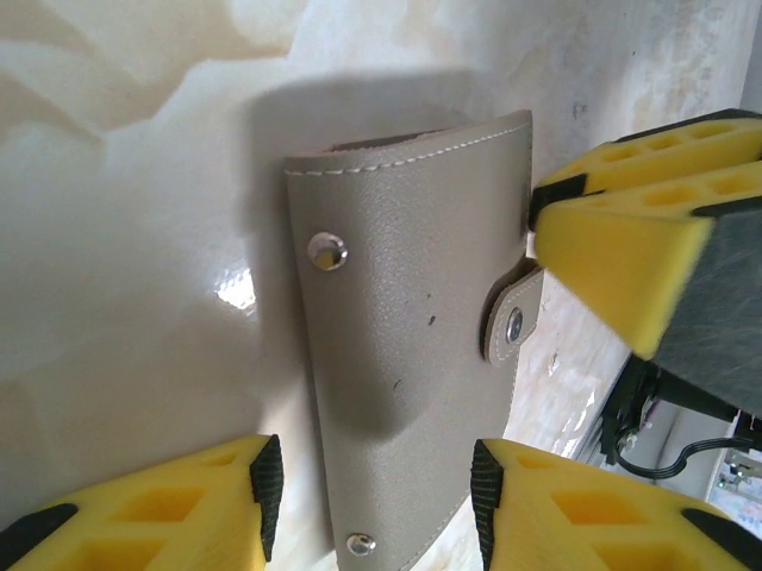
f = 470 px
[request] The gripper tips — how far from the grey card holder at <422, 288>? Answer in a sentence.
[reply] The gap between the jaw tips and the grey card holder at <422, 288> is about 3.6 cm.
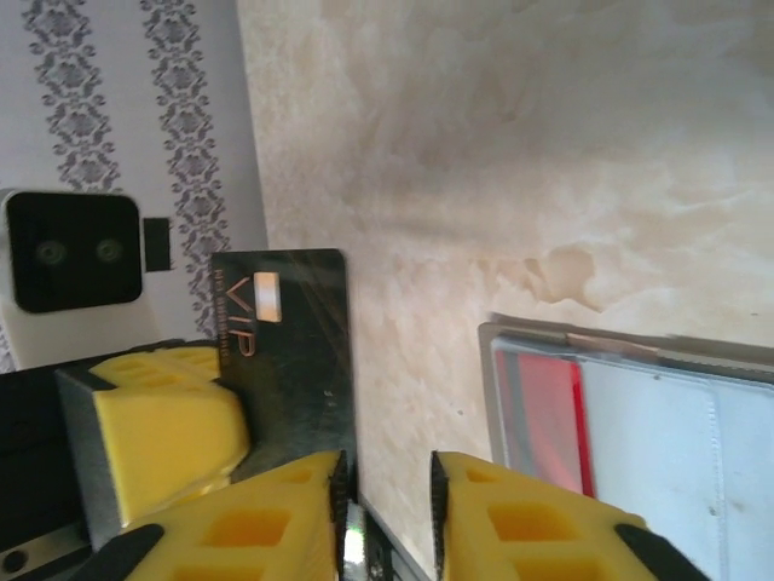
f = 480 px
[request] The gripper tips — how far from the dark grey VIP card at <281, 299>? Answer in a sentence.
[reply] The gap between the jaw tips and the dark grey VIP card at <281, 299> is about 4.3 cm.
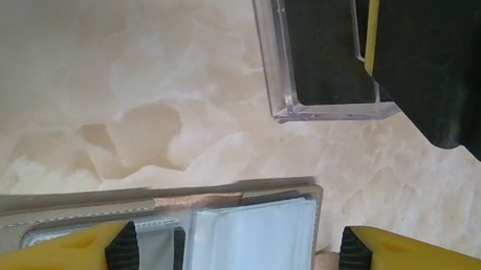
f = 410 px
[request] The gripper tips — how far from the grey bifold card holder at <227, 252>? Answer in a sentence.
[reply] The gap between the jaw tips and the grey bifold card holder at <227, 252> is about 8.5 cm.
